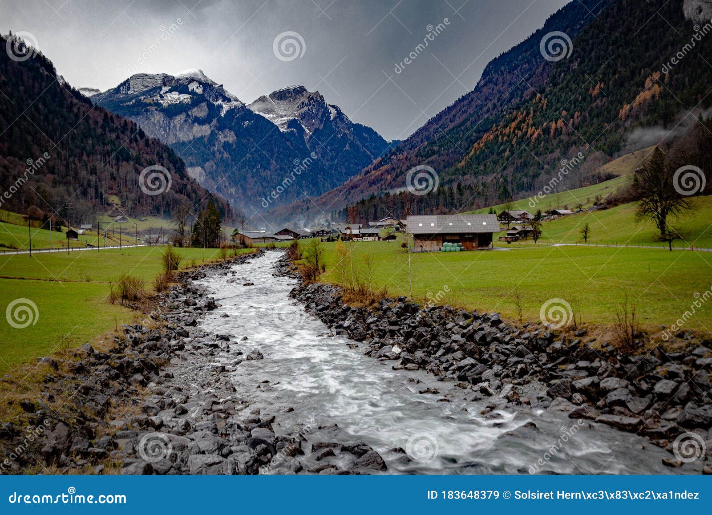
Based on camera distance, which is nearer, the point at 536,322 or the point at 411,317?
the point at 536,322

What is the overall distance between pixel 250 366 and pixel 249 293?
24.6m

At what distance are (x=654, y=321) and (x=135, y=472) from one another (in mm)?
18411

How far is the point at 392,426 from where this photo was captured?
1182cm

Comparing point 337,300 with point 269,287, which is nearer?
point 337,300

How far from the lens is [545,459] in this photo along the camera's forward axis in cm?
989

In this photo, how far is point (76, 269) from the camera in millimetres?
43438

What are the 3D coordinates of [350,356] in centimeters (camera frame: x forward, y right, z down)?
(1898, -30, 530)

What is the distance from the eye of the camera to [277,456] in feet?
31.2

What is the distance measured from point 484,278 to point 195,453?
26905 mm

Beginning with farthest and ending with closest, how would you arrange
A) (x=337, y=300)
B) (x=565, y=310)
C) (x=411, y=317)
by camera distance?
1. (x=337, y=300)
2. (x=411, y=317)
3. (x=565, y=310)

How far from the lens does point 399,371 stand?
16516 mm

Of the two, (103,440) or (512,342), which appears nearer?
(103,440)

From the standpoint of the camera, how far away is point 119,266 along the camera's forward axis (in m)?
51.1

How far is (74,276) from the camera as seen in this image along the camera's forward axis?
125 feet

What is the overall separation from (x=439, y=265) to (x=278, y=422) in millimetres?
36330

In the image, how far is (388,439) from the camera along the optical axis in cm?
1102

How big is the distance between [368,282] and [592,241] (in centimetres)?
6939

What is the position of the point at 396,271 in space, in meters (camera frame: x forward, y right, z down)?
(41.28, 4.68, 1.60)

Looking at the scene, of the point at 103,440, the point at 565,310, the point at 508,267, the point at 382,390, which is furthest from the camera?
the point at 508,267

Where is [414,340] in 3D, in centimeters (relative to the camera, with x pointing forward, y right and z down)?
(1911, 312, 447)

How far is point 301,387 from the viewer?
14992 mm

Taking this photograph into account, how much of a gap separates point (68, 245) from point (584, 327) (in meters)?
91.2
